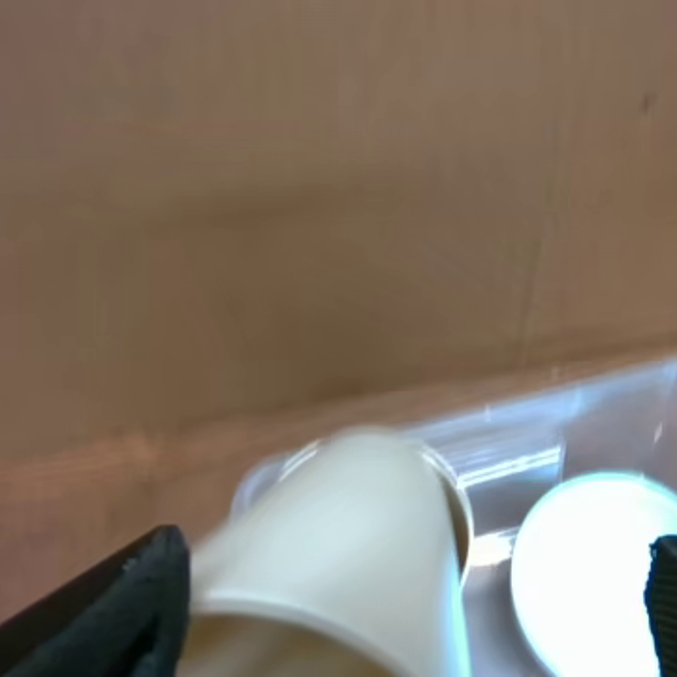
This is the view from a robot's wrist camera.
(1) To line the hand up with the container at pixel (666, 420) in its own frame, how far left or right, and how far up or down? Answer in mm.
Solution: right by 134mm; down by 114mm
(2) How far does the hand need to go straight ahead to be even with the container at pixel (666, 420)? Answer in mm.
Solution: 211mm
